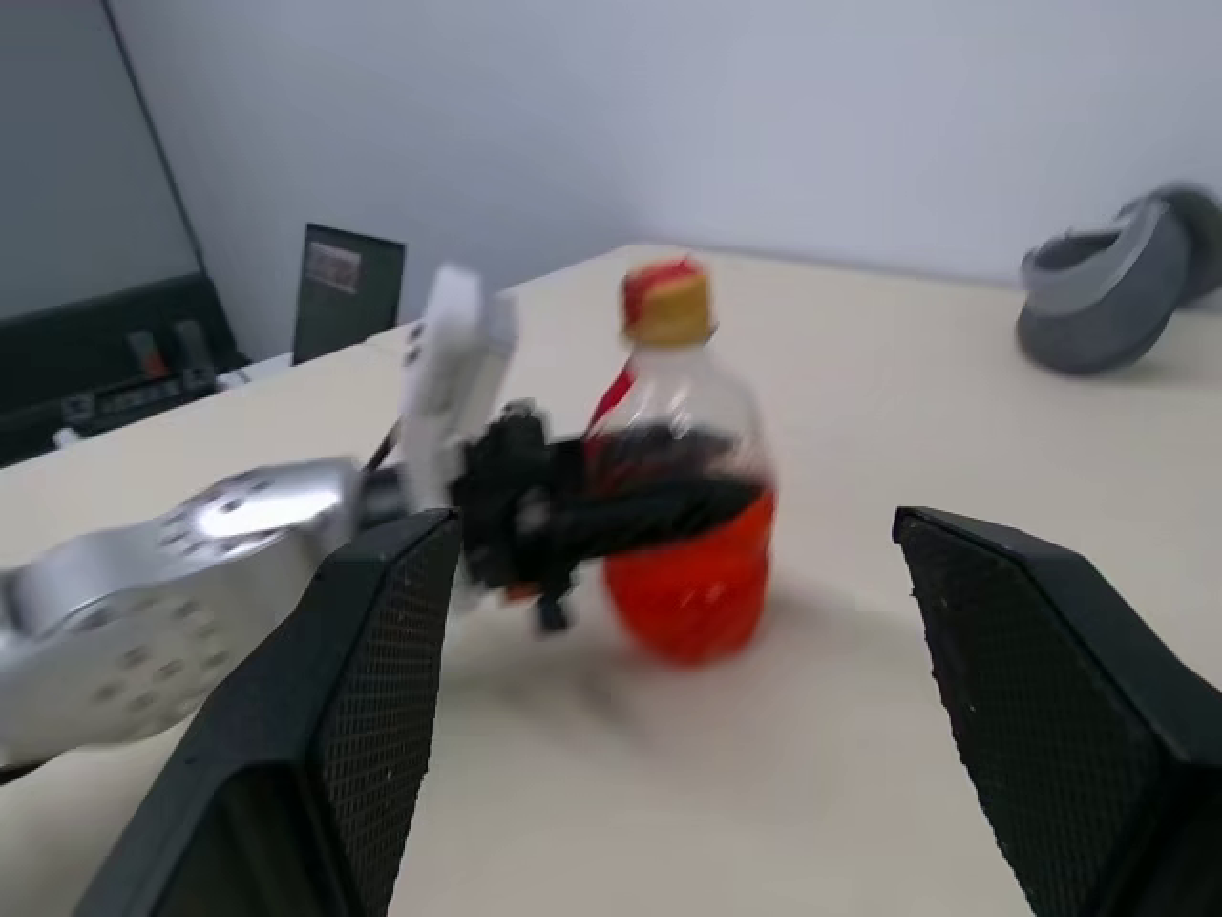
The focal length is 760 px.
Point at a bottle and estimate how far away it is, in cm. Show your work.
Location: (676, 415)
Edge pixels: (591, 476), (767, 450)
Size in pixels = √((767 − 591)² + (476 − 450)²) = 178 px
Actual size ≈ 6.4 cm
Depth = focal length × actual size / size in pixels = 760 × 6.4 / 178 = 27.3 cm
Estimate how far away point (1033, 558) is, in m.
0.075
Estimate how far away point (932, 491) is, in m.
0.396
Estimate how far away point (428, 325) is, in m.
0.225
